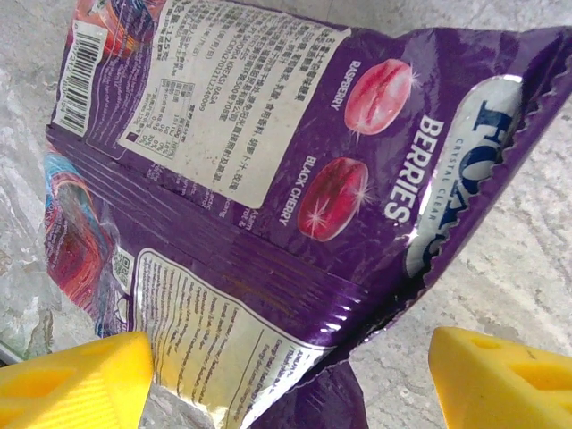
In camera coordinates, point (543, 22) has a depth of 3.3 inches.
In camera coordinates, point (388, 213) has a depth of 2.6 inches.
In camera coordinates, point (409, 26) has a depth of 3.7 inches.
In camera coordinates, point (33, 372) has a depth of 2.8 inches.
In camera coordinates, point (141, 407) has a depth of 3.5 inches.
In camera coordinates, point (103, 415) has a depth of 2.8 inches.
